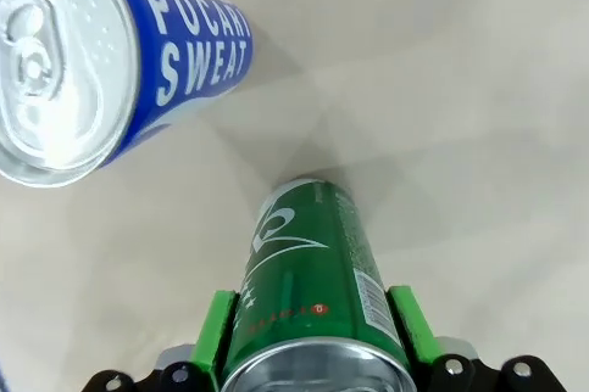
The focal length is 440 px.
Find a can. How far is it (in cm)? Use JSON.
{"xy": [320, 387], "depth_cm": 10.0}
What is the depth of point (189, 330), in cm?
25.4
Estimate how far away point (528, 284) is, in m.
0.236
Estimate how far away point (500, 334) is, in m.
0.249
